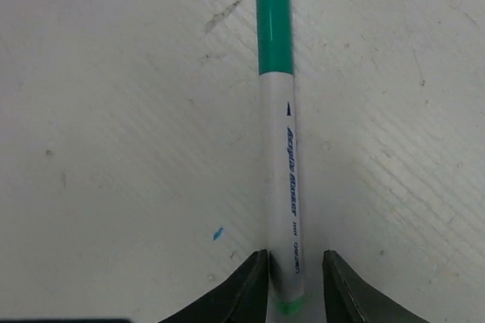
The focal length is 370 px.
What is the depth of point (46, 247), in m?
0.16
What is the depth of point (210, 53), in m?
0.14
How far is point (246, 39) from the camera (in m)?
0.14
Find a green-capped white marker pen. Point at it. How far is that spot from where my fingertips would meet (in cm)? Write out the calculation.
Where the fingertips would meet: at (294, 237), depth: about 14.9 cm
Green-capped white marker pen: at (274, 19), depth: about 13.3 cm
Forward = object depth - fingertip depth = 13.3 - 14.9 = -1.6 cm
Right of the fingertips: about -0.7 cm
Down from the fingertips: about -8.0 cm
Straight-line distance = sqrt(forward^2 + right^2 + down^2) = sqrt((-1.6)^2 + (-0.7)^2 + (-8.0)^2) = 8.2 cm
